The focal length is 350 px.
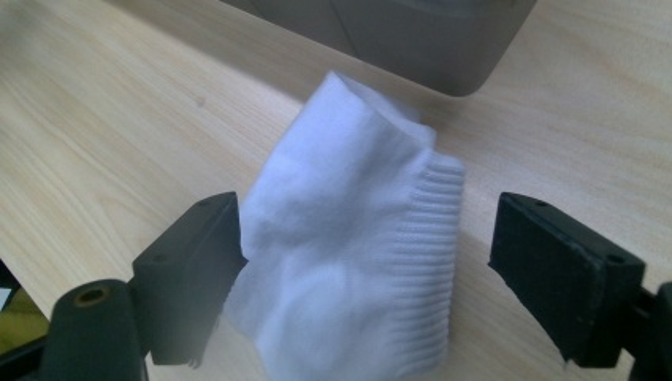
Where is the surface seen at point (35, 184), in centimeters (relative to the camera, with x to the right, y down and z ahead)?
(-19.3, -0.3, 22.0)

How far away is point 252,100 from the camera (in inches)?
7.18

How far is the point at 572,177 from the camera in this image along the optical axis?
0.133 m

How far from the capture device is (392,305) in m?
0.117

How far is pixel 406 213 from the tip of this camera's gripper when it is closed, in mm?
20

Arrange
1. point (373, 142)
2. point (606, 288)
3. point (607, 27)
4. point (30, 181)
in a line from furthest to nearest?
point (30, 181) > point (607, 27) > point (373, 142) > point (606, 288)

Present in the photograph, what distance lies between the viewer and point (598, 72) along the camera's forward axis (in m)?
0.138

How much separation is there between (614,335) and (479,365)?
7.7 centimetres

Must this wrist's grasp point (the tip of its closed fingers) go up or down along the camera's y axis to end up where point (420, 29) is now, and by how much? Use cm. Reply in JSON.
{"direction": "up", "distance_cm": 5.7}

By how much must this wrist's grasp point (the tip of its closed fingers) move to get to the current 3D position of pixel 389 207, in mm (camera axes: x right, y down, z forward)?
(10, 0, 11)

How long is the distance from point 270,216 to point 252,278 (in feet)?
0.081

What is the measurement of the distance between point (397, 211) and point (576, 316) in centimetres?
6.4

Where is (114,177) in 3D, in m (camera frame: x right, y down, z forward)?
(-0.129, -0.008, 0.201)

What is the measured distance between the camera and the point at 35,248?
20.9 cm

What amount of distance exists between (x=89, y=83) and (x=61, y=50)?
4.3 cm

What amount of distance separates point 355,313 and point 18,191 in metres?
0.243

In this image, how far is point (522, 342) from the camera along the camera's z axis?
5.05 inches

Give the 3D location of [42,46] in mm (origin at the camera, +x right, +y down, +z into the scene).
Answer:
(-209, -102, 244)

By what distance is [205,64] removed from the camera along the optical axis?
19.7 cm

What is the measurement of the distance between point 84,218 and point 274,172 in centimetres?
14.3

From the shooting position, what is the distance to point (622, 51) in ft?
0.449

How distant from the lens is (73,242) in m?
0.201

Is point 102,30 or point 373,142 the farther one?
point 102,30

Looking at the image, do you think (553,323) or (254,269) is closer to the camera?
(553,323)

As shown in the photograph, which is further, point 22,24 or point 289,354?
point 22,24

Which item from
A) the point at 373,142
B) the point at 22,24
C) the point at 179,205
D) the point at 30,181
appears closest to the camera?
the point at 373,142

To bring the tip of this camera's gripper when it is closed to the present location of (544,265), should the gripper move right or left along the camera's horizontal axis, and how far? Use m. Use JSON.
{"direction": "right", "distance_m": 0.038}
